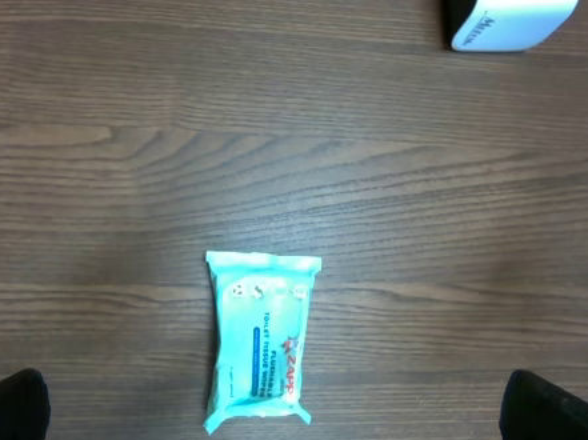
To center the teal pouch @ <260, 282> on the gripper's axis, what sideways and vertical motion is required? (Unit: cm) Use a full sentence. The gripper should go 0.6 cm to the left and 9.8 cm down.
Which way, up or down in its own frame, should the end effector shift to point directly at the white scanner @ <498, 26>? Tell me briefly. Move the gripper up.
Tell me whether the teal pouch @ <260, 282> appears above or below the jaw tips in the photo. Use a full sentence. The teal pouch @ <260, 282> appears above the jaw tips in the photo.
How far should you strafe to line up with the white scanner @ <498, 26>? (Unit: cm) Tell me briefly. About 19.0 cm to the right.
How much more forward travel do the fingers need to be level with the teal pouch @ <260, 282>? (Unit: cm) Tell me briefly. Roughly 20.8 cm ahead of the tips.
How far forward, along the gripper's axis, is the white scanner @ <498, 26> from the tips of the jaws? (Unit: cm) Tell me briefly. 32.7 cm from the fingertips.
